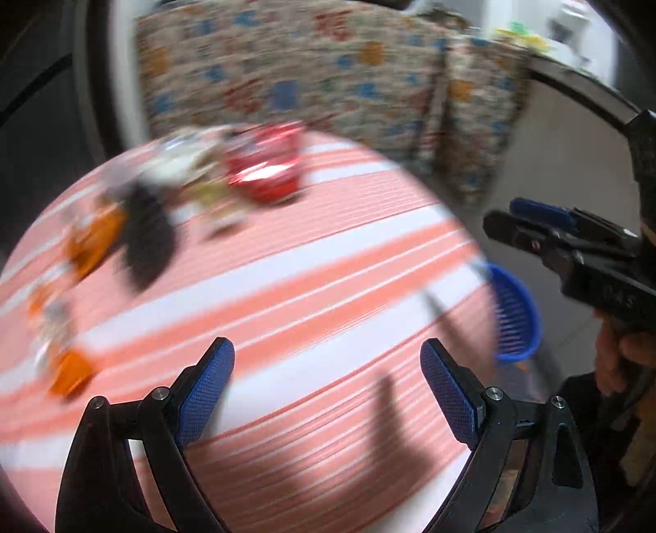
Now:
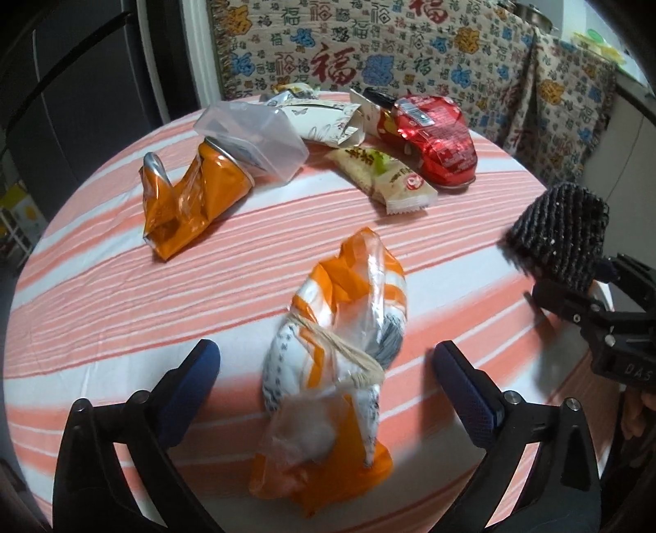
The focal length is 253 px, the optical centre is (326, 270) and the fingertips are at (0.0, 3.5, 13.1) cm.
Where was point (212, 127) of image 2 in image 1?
[112, 179]
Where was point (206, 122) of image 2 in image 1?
[108, 178]
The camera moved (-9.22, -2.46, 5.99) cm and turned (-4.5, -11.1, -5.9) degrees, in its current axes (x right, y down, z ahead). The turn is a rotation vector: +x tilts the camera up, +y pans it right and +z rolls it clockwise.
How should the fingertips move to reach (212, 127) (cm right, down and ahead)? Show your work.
Match in image 1: (112, 179)
Lens distortion: too large to triangulate
Depth: about 15.2 cm
Right of the camera: about -8.4 cm
Down from the camera: about -10.6 cm
From the fingertips = (right, down, depth) - fingertips = (-8.4, -10.6, 15.2) - (0.0, 3.5, 13.1) = (-8.4, -14.1, 2.1) cm
Between the fingers? no
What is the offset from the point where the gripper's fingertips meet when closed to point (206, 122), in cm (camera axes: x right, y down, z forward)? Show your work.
Match in image 1: (108, 178)
Lens distortion: too large to triangulate
Depth: about 15.7 cm
Right of the camera: about -9.4 cm
Down from the camera: about -11.5 cm
From the fingertips = (right, down, depth) - fingertips = (-9.4, -11.5, 15.7) - (0.0, 3.5, 13.1) = (-9.4, -15.0, 2.6) cm
Between the fingers? no
